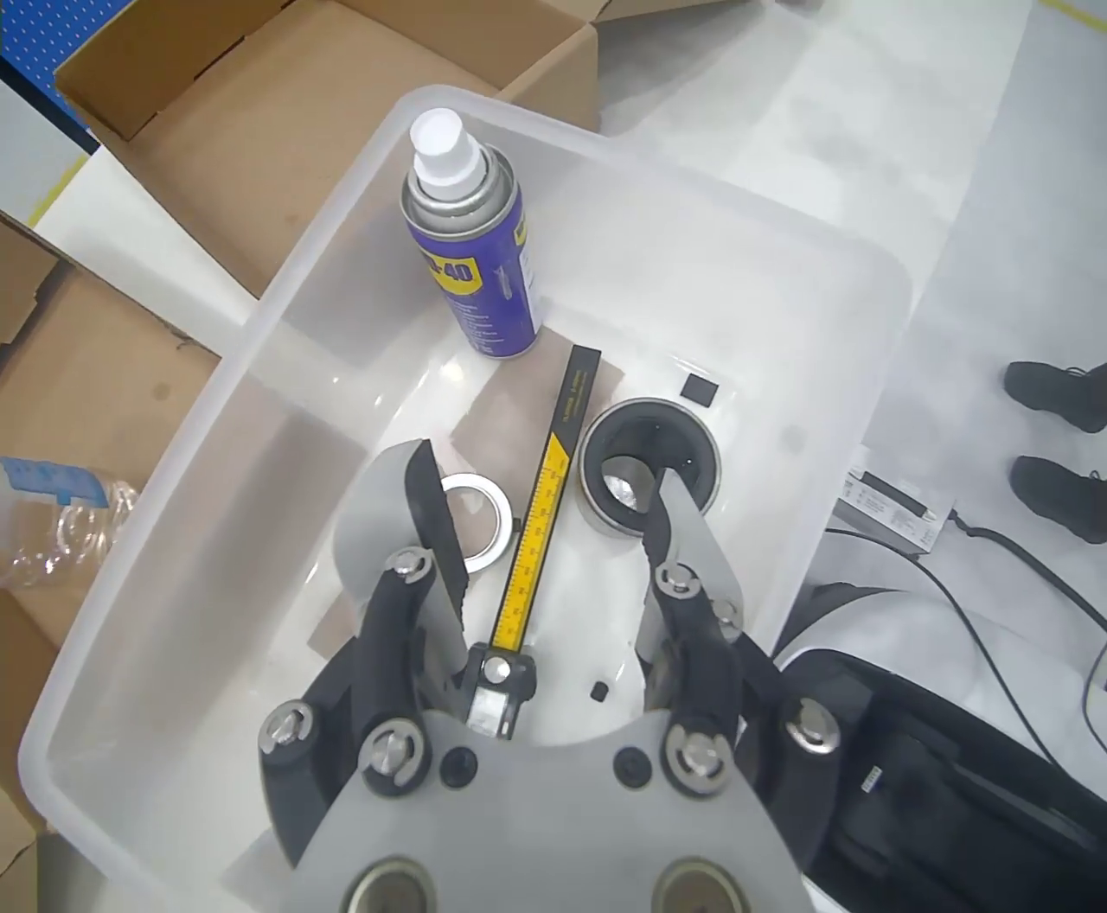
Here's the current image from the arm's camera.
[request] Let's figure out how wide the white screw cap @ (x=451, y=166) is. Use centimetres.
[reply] Approx. 2.1 cm.
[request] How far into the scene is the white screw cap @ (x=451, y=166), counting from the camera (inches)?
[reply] Approx. 5.0 in.
